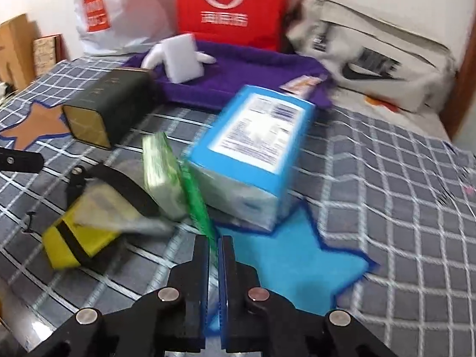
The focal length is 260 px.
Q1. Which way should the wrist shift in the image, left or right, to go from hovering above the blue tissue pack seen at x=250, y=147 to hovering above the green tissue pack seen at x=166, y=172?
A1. Left

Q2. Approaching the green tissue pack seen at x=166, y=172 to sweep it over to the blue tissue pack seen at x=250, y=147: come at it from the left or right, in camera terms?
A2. Left

